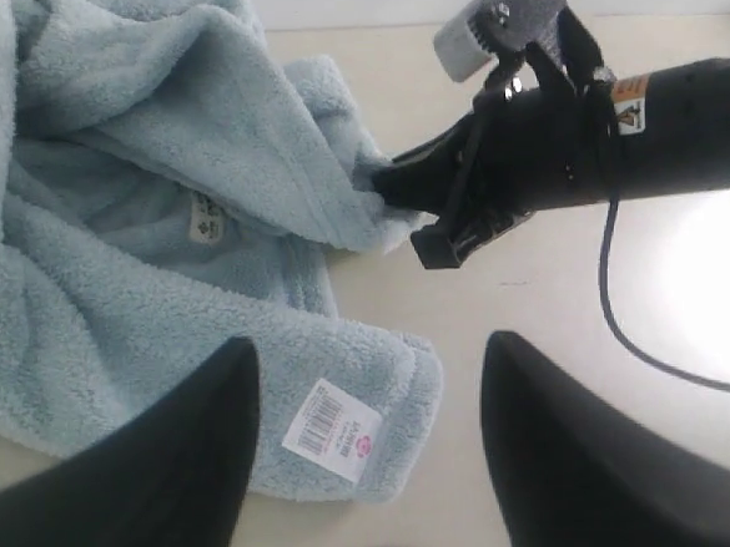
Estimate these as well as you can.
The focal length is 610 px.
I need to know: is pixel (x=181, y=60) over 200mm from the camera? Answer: yes
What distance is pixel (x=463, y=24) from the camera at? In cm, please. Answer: 24.4cm
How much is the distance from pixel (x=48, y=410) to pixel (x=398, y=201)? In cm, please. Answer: 17.7cm
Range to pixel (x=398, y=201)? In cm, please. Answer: 30.8cm
